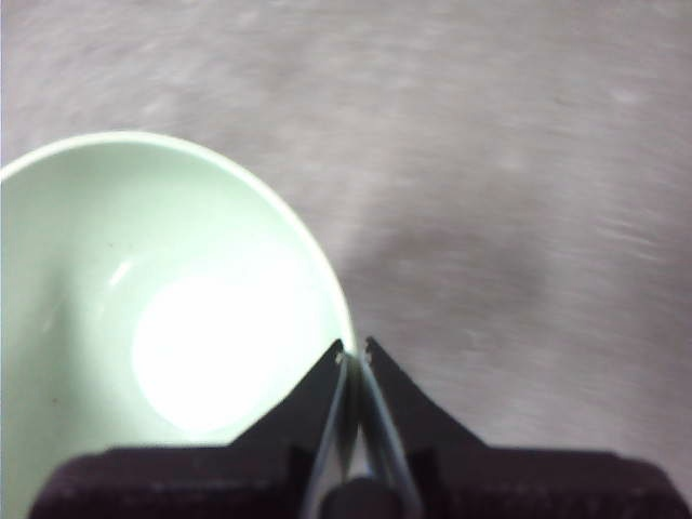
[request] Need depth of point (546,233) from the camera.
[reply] Point (546,233) is at a depth of 306 mm.
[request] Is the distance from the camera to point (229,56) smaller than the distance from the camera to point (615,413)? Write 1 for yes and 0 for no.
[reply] 0
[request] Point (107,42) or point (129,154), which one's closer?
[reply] Out of point (129,154) and point (107,42), closest to the camera is point (129,154).
